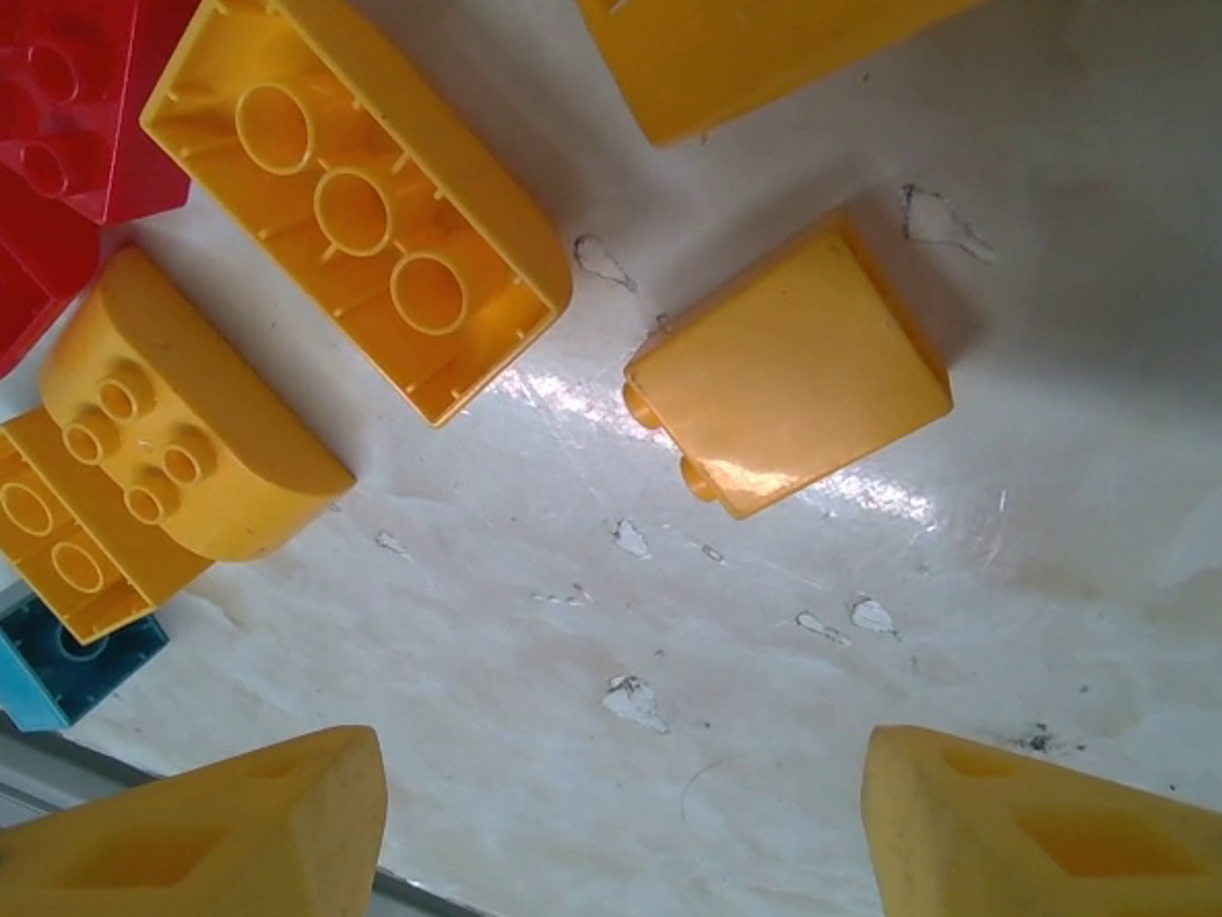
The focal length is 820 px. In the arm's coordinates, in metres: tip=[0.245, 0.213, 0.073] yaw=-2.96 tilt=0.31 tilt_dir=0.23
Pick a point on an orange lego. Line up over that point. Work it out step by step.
Orange lego: pixel (153, 399)
Where the gripper would land: (728, 500)
Gap right in the picture ≈ -0.105 m
Gap up in the picture ≈ 0.015 m
Picture right, in the arm's axes = (cos(yaw), sin(yaw)) = (cos(-2.96), sin(-2.96)) = (-0.984, -0.181)
Picture up, in the arm's axes = (-sin(yaw), cos(yaw)) = (0.181, -0.984)
Move = gap right × picture right + gap up × picture up = -0.105 × (-0.984, -0.181) + 0.015 × (0.181, -0.984) = (0.106, 0.004) m
Goal = tip + move = (0.245, 0.213) + (0.106, 0.004) = (0.351, 0.217) m
Length of the move = √(0.106² + 0.004²) = 0.106 m
Lined up before the move (within 0.02 m)? 0.106 ≥ 0.02, so no
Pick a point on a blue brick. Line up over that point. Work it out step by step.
Blue brick: pixel (48, 678)
Where the gripper would land: (728, 500)
Gap right in the picture ≈ -0.152 m
Gap up in the picture ≈ -0.058 m
Picture right, in the arm's axes = (cos(yaw), sin(yaw)) = (cos(-2.96), sin(-2.96)) = (-0.984, -0.181)
Picture up, in the arm's axes = (-sin(yaw), cos(yaw)) = (0.181, -0.984)
Move = gap right × picture right + gap up × picture up = -0.152 × (-0.984, -0.181) + (-0.058) × (0.181, -0.984) = (0.139, 0.085) m
Goal = tip + move = (0.245, 0.213) + (0.139, 0.085) = (0.384, 0.298) m
Length of the move = √(0.139² + 0.085²) = 0.163 m
Lined up before the move (within 0.02 m)? 0.163 ≥ 0.02, so no
